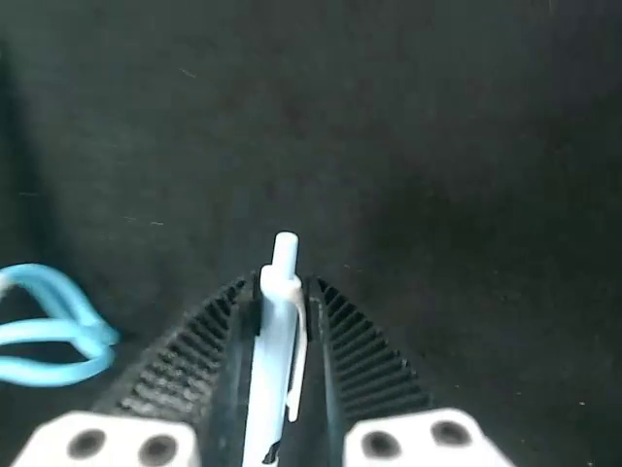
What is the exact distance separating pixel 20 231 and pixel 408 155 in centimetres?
18.0

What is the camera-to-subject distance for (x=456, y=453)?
74 millimetres

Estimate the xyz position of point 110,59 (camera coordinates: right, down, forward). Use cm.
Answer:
(-10.1, -8.4, 21.1)

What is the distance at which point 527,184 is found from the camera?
0.592ft

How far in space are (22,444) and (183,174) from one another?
0.137 metres

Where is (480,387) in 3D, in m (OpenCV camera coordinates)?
(0.063, 0.060, 0.173)

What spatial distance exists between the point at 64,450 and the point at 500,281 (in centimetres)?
15.6

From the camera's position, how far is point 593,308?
0.562ft

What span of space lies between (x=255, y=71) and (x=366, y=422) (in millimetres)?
167

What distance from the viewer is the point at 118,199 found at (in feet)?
0.656

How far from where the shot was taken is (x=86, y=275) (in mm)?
197

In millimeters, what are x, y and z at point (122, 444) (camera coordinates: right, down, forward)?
(-33, 35, 73)

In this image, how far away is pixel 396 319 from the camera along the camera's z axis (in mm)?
179

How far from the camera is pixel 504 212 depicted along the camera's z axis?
0.180 m

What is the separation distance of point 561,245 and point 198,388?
0.151m

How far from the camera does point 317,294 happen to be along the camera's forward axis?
127 mm

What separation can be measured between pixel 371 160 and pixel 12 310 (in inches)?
6.89

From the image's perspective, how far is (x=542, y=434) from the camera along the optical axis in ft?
0.552
